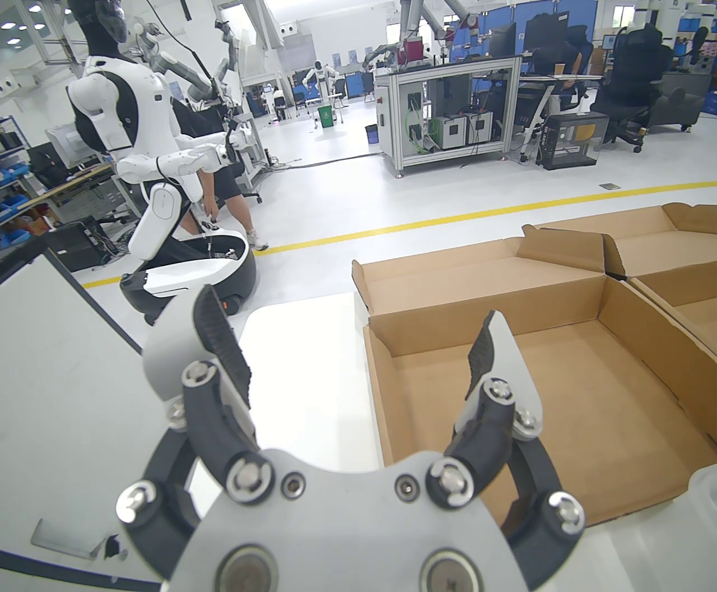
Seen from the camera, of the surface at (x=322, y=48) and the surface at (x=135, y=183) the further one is the surface at (x=322, y=48).
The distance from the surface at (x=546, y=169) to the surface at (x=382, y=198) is 159 centimeters.
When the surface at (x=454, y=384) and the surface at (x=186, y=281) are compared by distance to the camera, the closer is the surface at (x=454, y=384).
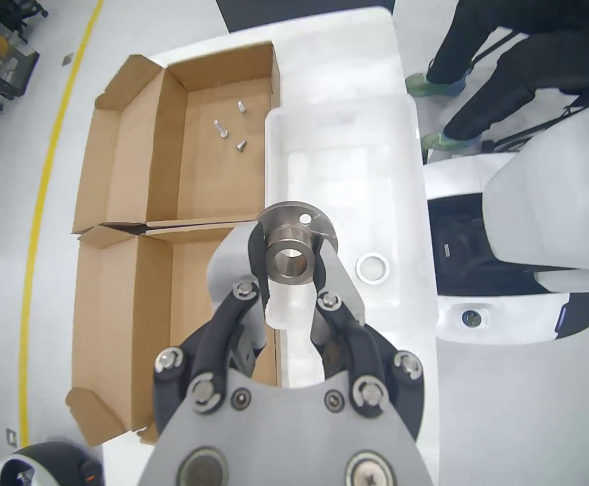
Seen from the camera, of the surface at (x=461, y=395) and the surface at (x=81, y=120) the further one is the surface at (x=81, y=120).
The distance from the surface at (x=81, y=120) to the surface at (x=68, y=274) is 110 centimeters.
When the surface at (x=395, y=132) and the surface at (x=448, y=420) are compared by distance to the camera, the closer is the surface at (x=395, y=132).
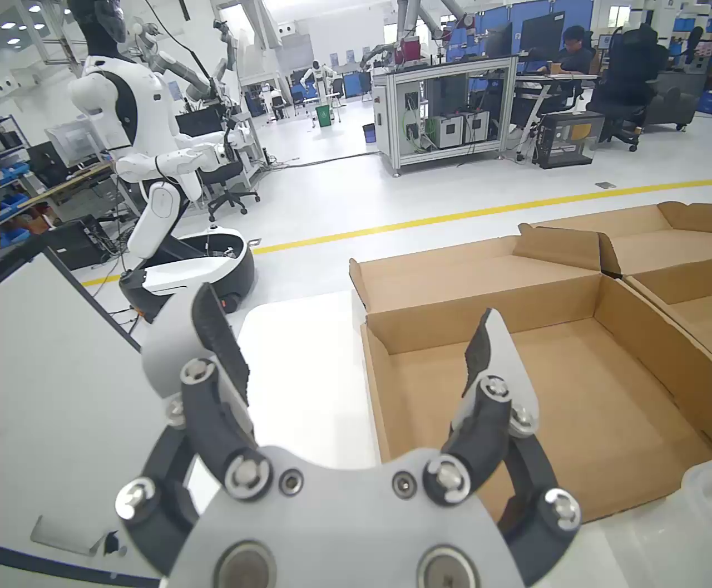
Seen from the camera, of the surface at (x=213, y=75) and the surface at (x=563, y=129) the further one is the surface at (x=213, y=75).
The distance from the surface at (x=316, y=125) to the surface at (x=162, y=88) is 495 centimeters.
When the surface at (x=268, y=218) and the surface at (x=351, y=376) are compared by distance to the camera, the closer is the surface at (x=351, y=376).
